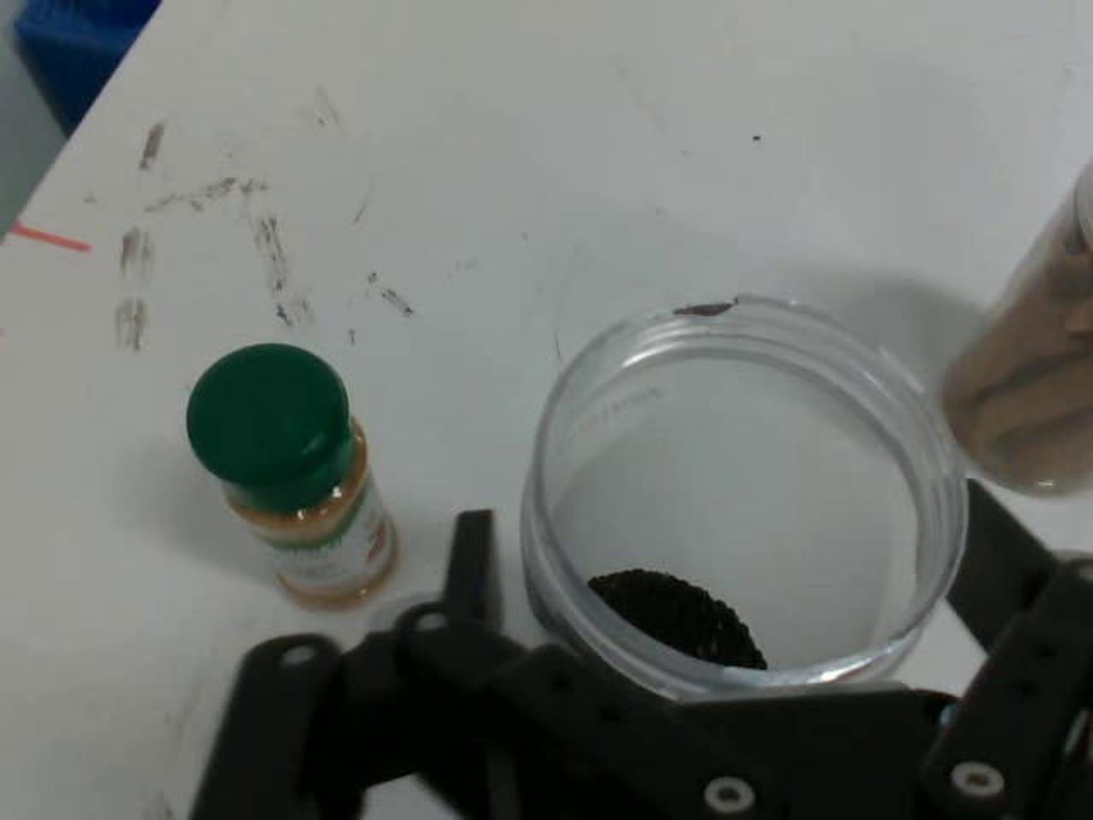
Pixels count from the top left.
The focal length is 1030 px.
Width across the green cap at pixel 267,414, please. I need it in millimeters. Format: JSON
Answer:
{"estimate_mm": 40}
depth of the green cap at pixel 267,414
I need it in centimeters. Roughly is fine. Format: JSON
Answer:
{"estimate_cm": 24}
